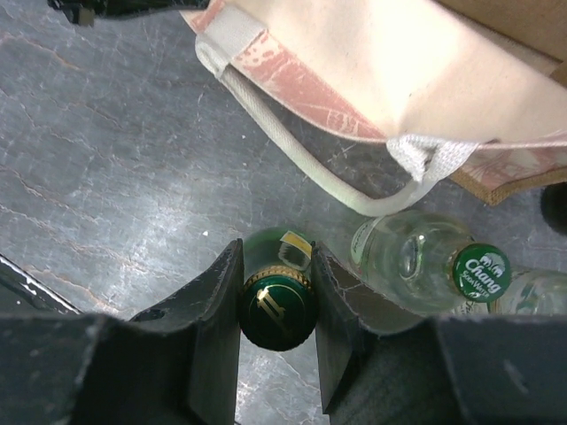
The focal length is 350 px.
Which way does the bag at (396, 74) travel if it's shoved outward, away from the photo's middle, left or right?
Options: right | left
right

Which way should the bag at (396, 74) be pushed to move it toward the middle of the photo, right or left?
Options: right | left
left

